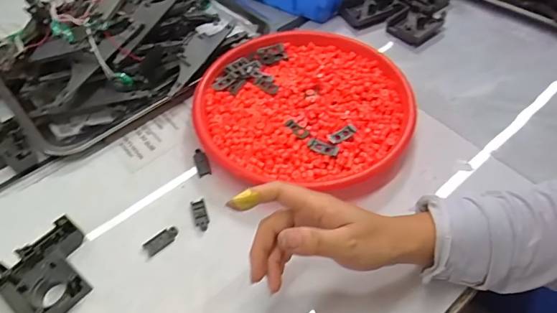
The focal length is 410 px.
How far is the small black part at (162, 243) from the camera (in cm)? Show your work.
Edge pixels: (145, 252), (177, 229)
Physical size: about 3.9 cm
Size in the image = sqrt((177 - 145)^2 + (252 - 229)^2) = 39 px
Depth = focal length * physical size / size in the image = 410 * 3.9 / 39 = 41.0 cm
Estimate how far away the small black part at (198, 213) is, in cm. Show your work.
Edge pixels: (196, 200), (204, 231)
Physical size: about 3.3 cm
Size in the image = sqrt((204 - 196)^2 + (231 - 200)^2) = 32 px
Depth = focal length * physical size / size in the image = 410 * 3.3 / 32 = 42.3 cm
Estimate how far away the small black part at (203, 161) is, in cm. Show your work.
Edge pixels: (197, 148), (205, 175)
Physical size: about 3.1 cm
Size in the image = sqrt((205 - 197)^2 + (175 - 148)^2) = 28 px
Depth = focal length * physical size / size in the image = 410 * 3.1 / 28 = 45.4 cm
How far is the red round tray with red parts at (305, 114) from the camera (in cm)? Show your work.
Edge pixels: (192, 114), (417, 114)
Physical size: about 27.2 cm
Size in the image = 417 - 192 = 225 px
Depth = focal length * physical size / size in the image = 410 * 27.2 / 225 = 49.6 cm
